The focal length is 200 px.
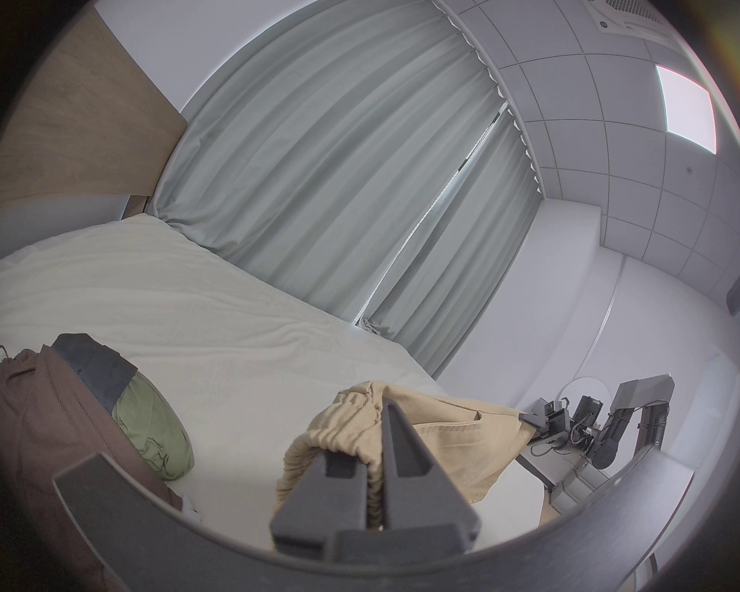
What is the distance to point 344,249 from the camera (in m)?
1.183

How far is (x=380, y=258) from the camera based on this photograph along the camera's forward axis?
1316 mm

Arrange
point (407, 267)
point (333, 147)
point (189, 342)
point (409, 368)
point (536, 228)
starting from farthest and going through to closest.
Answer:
point (536, 228), point (407, 267), point (409, 368), point (333, 147), point (189, 342)

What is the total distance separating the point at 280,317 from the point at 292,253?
444mm

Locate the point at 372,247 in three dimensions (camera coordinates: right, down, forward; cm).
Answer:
(1.4, -31.3, 125.5)

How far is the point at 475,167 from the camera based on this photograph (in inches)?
53.76

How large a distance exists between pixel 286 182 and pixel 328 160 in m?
0.270

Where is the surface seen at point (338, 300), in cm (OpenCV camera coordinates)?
(-21.0, 3.0, 131.8)

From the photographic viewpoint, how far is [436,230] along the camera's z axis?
141.2 cm

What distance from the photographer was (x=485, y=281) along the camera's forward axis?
1908 mm

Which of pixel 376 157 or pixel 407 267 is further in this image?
pixel 407 267

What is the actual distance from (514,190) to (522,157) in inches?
17.20

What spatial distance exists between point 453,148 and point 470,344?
1.909 metres

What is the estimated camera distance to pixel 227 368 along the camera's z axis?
0.367m

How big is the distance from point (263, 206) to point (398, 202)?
801mm

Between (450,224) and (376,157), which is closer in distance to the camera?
(376,157)

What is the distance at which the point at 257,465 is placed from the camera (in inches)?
9.06

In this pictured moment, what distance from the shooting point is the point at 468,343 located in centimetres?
207.0

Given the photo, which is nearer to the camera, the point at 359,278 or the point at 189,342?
the point at 189,342

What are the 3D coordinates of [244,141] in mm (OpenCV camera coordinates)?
(-611, -754, 715)

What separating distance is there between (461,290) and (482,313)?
0.594m

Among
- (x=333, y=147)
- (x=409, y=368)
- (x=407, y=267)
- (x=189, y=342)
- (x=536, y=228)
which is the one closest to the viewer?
(x=189, y=342)

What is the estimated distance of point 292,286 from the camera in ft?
3.744
